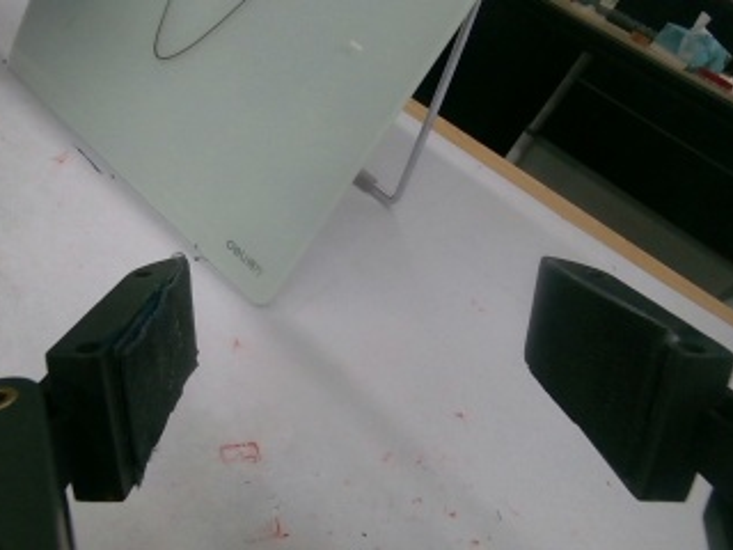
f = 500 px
[INFO] closest to lens, the point at (49, 202) or the point at (676, 402): the point at (676, 402)
[INFO] farther item, the point at (287, 44) vs the point at (649, 143): the point at (649, 143)
[INFO] proximity winner the point at (58, 255) vs the point at (667, 464): the point at (667, 464)
